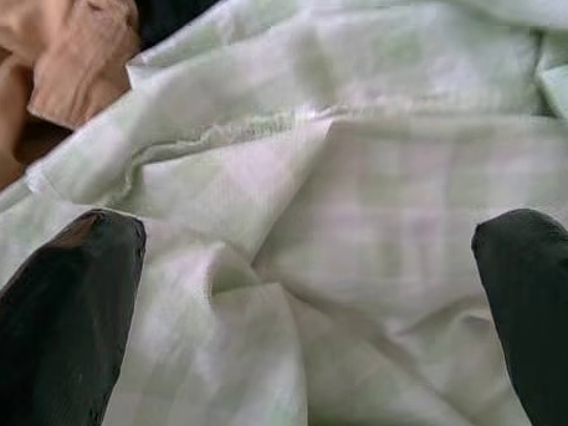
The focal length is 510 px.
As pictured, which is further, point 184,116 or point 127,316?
point 184,116

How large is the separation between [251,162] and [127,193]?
0.040 meters

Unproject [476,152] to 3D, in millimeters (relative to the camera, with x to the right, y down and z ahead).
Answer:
(58, -19, 155)

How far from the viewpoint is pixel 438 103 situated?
0.155 m

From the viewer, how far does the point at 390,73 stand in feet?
0.506

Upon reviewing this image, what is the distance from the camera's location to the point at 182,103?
0.504 ft

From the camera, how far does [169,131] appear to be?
15.5cm

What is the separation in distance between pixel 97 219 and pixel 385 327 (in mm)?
98

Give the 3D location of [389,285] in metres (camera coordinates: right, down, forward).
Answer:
(0.032, 0.022, 0.153)

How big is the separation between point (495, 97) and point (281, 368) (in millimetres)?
102

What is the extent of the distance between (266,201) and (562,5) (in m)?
0.092

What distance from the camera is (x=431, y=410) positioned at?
5.70 inches

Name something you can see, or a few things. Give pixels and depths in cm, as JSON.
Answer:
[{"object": "pale green checked cloth", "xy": [371, 219], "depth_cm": 15.6}]

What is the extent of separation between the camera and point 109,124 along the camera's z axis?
0.153 metres

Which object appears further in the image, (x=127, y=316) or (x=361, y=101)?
(x=361, y=101)

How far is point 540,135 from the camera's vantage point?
0.500 feet

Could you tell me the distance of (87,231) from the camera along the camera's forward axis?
8.4cm
